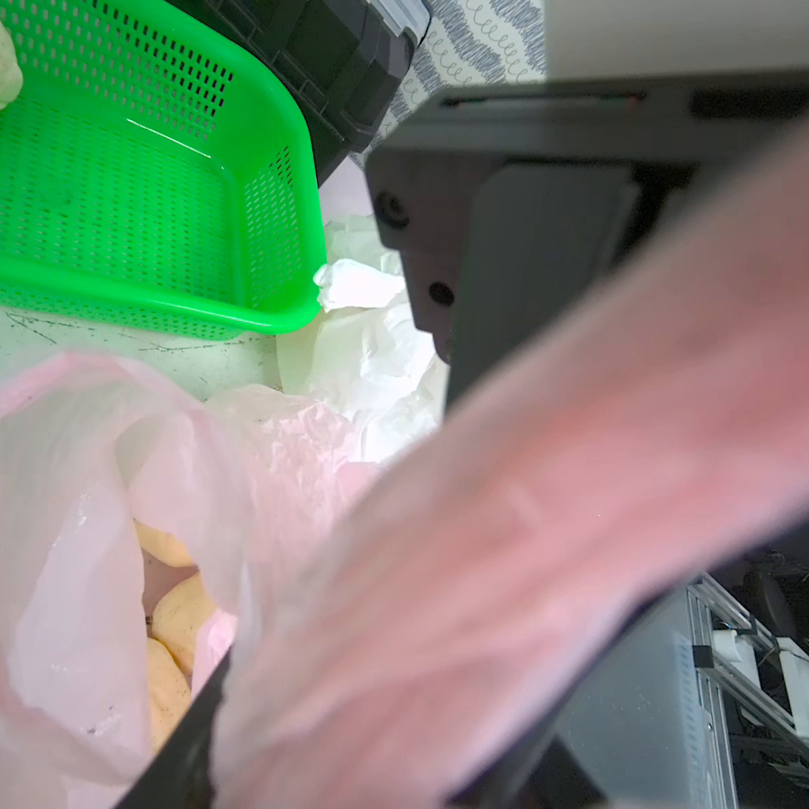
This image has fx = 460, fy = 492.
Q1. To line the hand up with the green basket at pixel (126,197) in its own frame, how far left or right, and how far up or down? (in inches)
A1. 8.1 in left, then 2.0 in up

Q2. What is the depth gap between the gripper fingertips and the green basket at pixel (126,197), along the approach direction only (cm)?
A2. 36.5 cm

